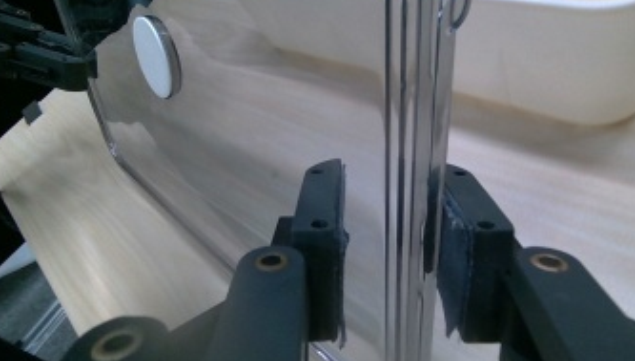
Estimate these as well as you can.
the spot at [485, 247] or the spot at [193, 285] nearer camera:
spot at [485, 247]
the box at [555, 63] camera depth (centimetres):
16.7
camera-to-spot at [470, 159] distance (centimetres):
21.2
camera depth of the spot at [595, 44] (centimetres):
14.8
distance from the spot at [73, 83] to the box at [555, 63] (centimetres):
29.8
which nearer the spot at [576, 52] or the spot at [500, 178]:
spot at [576, 52]
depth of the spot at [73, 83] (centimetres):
29.5
